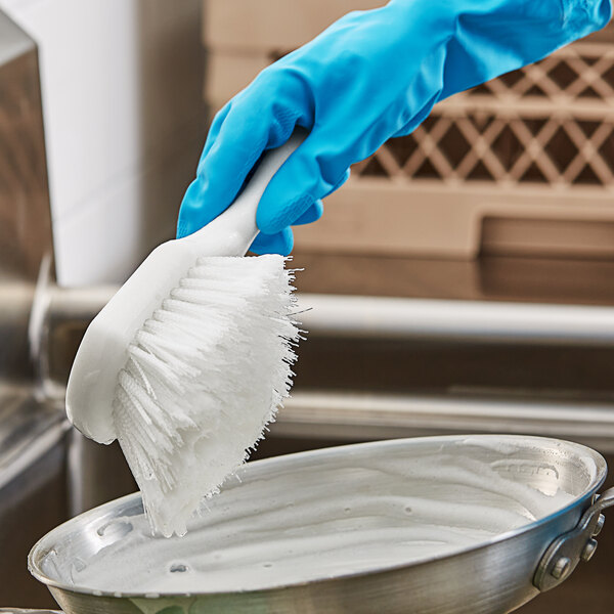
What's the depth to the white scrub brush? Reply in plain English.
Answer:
The white scrub brush has a depth from the camera of 65 centimeters.
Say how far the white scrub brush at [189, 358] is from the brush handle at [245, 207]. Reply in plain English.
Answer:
The Euclidean distance from the white scrub brush at [189, 358] to the brush handle at [245, 207] measures 11 centimeters.
